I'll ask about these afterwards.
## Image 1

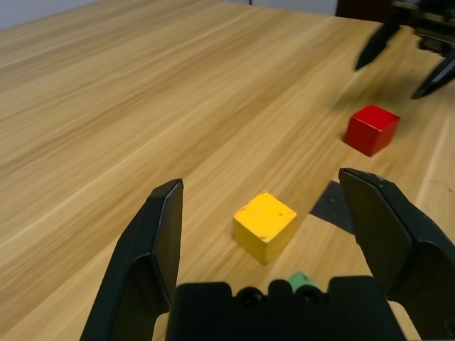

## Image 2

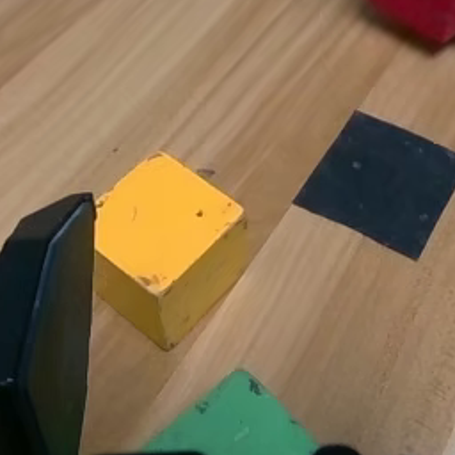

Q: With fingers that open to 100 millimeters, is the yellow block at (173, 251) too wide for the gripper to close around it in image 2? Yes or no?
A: No
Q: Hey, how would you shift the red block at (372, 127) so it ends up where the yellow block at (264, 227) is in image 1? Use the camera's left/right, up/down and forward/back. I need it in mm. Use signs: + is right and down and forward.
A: -127, 93, -80
